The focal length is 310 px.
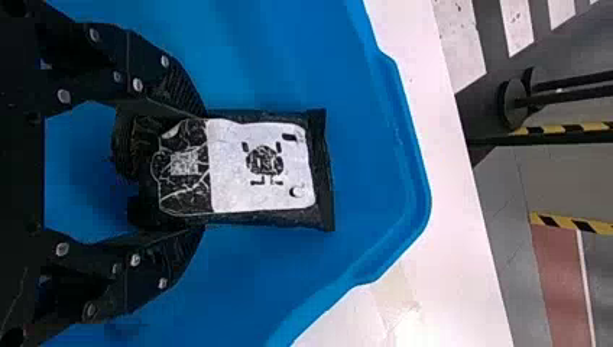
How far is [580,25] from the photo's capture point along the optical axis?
270.9 cm

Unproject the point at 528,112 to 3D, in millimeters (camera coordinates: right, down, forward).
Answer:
(1545, -421, 2162)

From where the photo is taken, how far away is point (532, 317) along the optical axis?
2.433 meters

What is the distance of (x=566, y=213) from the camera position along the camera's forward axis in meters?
2.036

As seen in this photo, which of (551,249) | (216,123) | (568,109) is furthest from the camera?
(551,249)

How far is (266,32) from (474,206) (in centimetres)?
33.5

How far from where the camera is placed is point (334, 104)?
0.221 m

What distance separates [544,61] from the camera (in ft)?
7.622

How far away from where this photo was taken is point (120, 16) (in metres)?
0.181

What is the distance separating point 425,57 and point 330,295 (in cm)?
26.8

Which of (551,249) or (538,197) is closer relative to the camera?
(538,197)

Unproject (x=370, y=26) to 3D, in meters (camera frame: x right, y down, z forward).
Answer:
(0.039, -0.089, 0.191)

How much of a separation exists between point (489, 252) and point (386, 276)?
0.208 m

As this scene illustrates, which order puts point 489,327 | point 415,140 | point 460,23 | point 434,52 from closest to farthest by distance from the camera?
point 415,140 → point 434,52 → point 489,327 → point 460,23

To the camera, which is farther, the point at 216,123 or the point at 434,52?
the point at 434,52

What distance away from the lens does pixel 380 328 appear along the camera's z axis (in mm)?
308

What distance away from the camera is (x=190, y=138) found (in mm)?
167

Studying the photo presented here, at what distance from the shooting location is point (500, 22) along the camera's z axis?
1.935 meters

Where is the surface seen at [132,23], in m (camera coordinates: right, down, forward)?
(-0.104, -0.088, 0.184)

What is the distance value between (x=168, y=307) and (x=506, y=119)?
229.1 cm

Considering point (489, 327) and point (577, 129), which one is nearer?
point (489, 327)

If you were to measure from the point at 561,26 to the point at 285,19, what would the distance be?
324.3 cm

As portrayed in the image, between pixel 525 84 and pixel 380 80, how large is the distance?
8.194 feet
